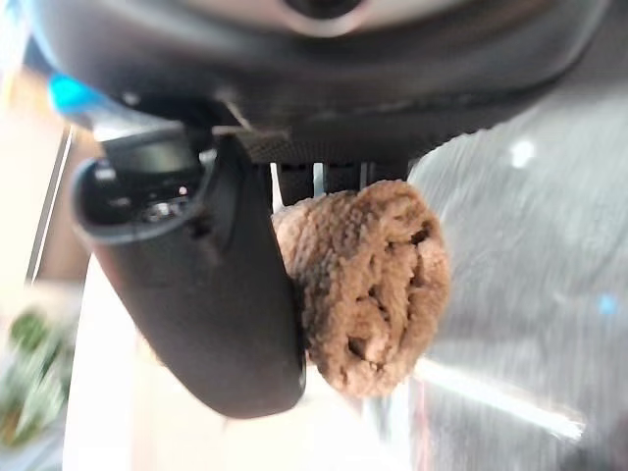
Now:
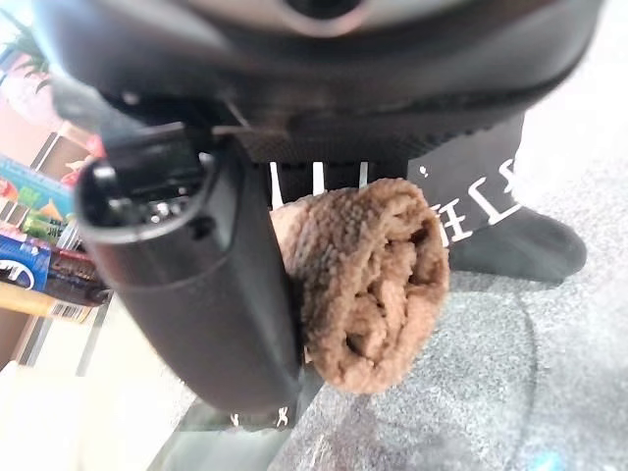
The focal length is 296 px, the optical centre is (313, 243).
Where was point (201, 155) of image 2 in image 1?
on the gripper
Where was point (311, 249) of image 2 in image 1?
moved
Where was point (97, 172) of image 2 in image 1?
on the gripper
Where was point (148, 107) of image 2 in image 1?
on the gripper
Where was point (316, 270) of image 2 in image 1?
moved
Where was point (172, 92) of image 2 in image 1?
on the gripper
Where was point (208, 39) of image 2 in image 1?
on the gripper
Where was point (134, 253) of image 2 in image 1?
on the gripper
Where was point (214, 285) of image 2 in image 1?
on the gripper
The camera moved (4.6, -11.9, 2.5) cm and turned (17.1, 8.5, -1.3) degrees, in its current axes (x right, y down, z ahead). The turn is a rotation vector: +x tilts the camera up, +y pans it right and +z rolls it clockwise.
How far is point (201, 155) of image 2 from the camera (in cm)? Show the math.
Same point in image 1: it moves with the camera, so can't triangulate
Depth ≈ 5.1 cm
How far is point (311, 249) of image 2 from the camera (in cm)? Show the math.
Same point in image 1: it moved, so can't triangulate
Depth ≈ 8.2 cm
